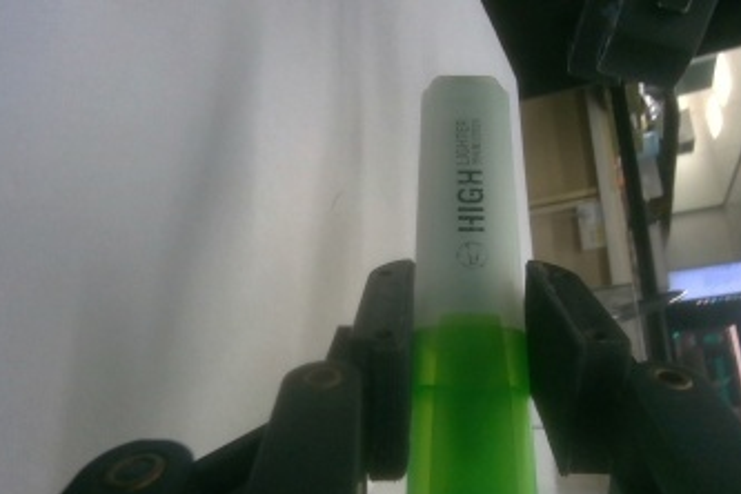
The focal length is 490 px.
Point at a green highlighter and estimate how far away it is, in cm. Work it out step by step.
Position in the image: (468, 334)
Edges: (415, 304), (521, 304)
Span in pixels = 521 − 415 = 106 px
Physical span ≈ 1.9 cm
Depth = focal length × physical span / span in pixels = 490 × 1.9 / 106 = 8.8 cm
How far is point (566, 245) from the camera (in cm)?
167.3
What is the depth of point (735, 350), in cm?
146.2
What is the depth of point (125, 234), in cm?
11.0
